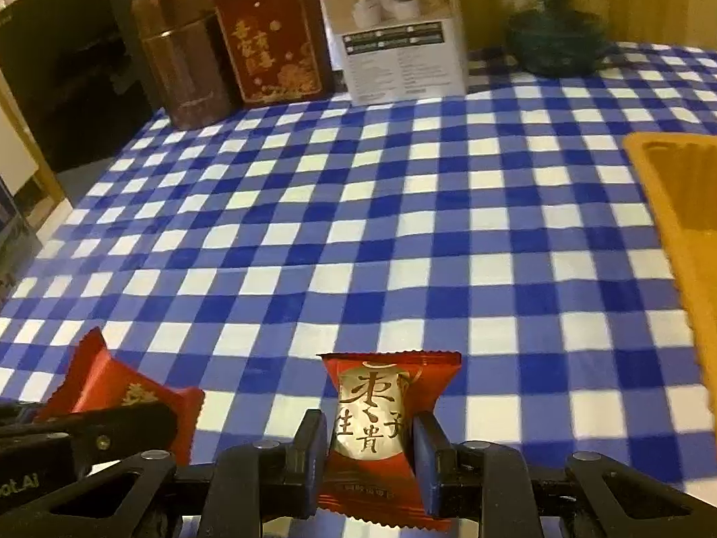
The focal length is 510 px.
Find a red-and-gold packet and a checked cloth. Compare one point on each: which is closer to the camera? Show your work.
Red-and-gold packet: at (368, 482), depth ~ 12.9 cm
Checked cloth: at (488, 226), depth ~ 35.4 cm
Compare the depths: 12.9 < 35.4
Answer: red-and-gold packet
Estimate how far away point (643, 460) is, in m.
0.209
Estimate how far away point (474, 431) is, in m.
0.245
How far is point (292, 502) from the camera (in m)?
0.092
